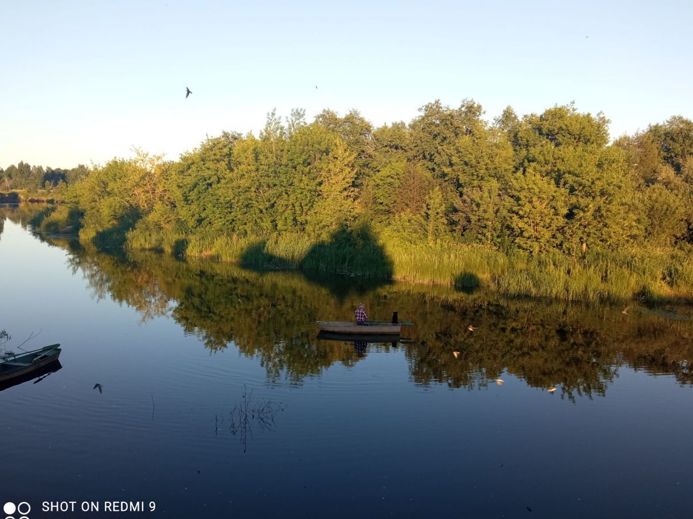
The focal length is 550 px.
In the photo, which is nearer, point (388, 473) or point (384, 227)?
point (388, 473)

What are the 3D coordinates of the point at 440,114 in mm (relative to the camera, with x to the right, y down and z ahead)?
(10466, -16107, 60945)

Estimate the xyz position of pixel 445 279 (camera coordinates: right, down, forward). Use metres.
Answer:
(6.87, 1.38, 38.12)

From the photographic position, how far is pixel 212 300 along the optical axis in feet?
107

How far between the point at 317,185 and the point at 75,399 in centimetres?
3937

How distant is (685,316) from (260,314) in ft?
73.3

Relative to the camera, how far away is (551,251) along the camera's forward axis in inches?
1524

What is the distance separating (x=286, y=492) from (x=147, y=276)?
32.6 meters

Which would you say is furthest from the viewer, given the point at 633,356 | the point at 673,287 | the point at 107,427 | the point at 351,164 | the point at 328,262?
the point at 351,164

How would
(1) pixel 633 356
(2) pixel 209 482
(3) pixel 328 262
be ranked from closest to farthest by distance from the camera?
(2) pixel 209 482 < (1) pixel 633 356 < (3) pixel 328 262

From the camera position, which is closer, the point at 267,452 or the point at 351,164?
the point at 267,452

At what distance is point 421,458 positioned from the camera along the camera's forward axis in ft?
45.0

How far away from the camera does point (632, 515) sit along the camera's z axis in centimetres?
1149

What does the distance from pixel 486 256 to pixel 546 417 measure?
76.8 ft

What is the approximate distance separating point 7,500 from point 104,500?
197 centimetres

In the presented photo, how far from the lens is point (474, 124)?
5765 cm

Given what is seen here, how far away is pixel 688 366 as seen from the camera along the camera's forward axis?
21.7 m

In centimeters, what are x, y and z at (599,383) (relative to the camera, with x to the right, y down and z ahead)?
(905, 442, 1961)

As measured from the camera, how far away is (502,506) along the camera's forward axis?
11.8m

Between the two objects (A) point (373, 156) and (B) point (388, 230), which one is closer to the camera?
(B) point (388, 230)

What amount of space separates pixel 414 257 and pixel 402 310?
10800 millimetres

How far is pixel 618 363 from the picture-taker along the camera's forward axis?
21804 millimetres

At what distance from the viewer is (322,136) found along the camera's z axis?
57107 mm
